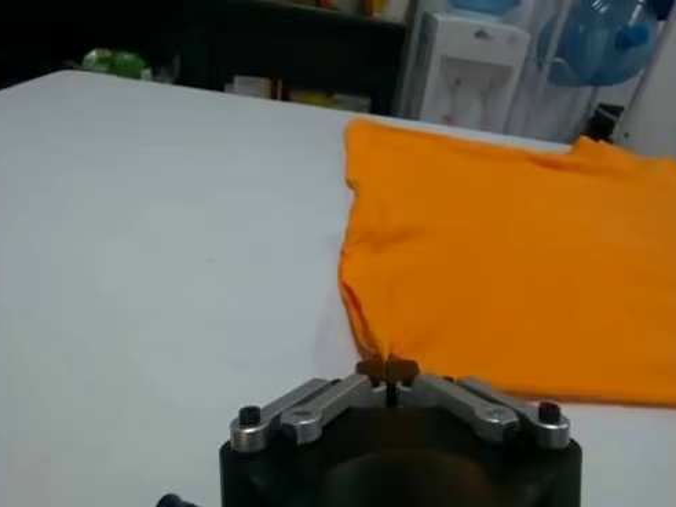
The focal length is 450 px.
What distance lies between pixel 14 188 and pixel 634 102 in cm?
174.2

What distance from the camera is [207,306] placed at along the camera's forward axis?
0.272m

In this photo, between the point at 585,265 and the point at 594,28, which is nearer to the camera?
the point at 585,265

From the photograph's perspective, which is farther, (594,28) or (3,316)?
(594,28)

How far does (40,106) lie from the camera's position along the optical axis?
0.525 m

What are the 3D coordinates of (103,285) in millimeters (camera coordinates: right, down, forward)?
(-140, 19, 278)

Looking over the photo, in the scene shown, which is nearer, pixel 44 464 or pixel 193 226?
pixel 44 464

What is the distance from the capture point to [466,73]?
141.9 centimetres

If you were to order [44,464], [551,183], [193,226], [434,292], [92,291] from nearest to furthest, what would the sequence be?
[44,464]
[92,291]
[434,292]
[193,226]
[551,183]

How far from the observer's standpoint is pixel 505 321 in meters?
0.284

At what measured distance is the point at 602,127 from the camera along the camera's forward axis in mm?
1693

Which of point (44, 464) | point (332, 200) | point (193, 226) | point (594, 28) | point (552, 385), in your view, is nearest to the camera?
point (44, 464)

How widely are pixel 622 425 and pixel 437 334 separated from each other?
4.19 inches

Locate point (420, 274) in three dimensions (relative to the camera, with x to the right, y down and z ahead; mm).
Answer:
(58, 15, 317)

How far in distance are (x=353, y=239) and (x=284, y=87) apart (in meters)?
1.586

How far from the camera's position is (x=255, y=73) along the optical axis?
5.813 ft

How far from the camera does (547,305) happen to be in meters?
0.303

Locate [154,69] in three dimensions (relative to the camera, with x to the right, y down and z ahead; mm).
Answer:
(-688, -691, 1740)

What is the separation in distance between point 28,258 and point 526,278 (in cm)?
33.7

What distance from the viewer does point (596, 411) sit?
0.757 ft

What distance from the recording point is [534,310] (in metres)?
0.296

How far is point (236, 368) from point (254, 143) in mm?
331

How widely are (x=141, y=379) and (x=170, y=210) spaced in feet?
0.569
